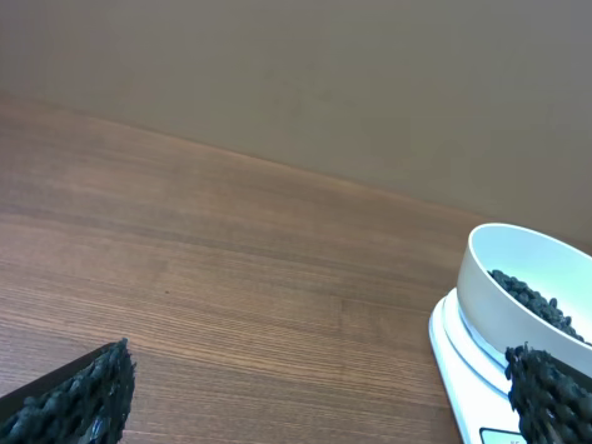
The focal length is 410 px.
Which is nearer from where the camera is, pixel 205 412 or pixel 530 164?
pixel 205 412

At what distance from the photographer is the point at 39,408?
69mm

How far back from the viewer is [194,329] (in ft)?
1.033

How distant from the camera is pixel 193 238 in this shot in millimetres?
413

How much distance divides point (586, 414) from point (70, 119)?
64.0 cm

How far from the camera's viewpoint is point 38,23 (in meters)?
0.547

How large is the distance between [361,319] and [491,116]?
0.389 meters

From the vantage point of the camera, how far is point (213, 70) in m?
0.563

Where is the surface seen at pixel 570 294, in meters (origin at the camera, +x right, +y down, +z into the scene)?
(0.265, 0.070, 0.369)

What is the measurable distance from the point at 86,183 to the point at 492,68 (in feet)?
1.730

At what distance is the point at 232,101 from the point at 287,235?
0.238 m

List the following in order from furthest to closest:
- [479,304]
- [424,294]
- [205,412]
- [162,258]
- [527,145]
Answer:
1. [527,145]
2. [424,294]
3. [162,258]
4. [479,304]
5. [205,412]

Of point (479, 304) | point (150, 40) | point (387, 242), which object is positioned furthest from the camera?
point (150, 40)

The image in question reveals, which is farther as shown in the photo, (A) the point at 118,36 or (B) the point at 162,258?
(A) the point at 118,36

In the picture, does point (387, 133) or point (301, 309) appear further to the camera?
point (387, 133)

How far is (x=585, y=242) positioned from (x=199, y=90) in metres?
0.685

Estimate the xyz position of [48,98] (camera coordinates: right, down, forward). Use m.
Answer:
(-0.345, -0.173, 0.596)

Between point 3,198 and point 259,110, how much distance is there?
32.1cm

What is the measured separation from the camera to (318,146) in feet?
2.006

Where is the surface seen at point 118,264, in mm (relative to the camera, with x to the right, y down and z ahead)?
(-149, 36, 356)

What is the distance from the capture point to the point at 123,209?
1.393 feet

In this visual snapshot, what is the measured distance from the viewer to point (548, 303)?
1.204ft

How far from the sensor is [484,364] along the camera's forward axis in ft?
0.976
